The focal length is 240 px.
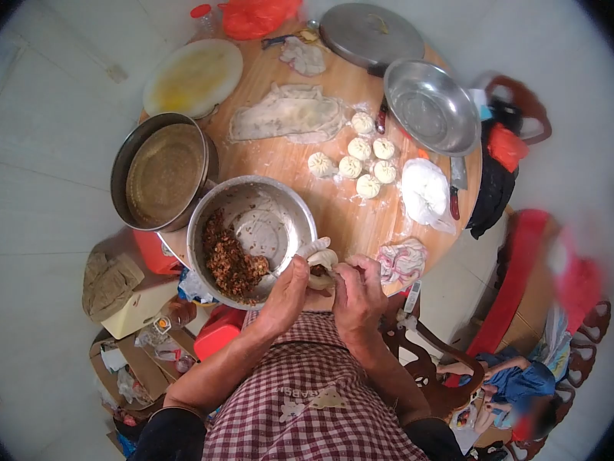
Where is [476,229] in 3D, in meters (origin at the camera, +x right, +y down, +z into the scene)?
(0.865, -0.010, 0.975)

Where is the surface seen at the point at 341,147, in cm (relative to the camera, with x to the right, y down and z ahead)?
(10.6, -25.1, 68.5)

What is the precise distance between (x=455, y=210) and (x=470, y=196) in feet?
0.359

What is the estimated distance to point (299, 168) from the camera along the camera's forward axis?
2.234 feet

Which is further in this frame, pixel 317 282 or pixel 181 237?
pixel 181 237

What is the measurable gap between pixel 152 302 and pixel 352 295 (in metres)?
1.070

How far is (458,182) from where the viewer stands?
678 millimetres

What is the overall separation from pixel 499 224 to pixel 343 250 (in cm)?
139.1

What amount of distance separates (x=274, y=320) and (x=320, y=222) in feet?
1.358

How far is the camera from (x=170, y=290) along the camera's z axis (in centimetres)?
109.8

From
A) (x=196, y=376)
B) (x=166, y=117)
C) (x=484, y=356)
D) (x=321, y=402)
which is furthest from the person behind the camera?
(x=484, y=356)

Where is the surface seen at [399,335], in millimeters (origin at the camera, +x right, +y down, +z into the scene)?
(418, 465, 919)

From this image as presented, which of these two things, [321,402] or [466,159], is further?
[466,159]

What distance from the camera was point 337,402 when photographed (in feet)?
0.780

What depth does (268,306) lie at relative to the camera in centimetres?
31.5

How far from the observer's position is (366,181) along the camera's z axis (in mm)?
644

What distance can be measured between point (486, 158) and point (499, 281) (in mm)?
1047

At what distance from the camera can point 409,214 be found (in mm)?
677

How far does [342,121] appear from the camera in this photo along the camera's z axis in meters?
0.683

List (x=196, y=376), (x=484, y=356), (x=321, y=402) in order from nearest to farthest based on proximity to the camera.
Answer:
(x=321, y=402), (x=196, y=376), (x=484, y=356)

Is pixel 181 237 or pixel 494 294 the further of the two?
pixel 494 294

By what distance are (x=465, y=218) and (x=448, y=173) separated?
162mm

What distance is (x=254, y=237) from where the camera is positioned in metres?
0.668
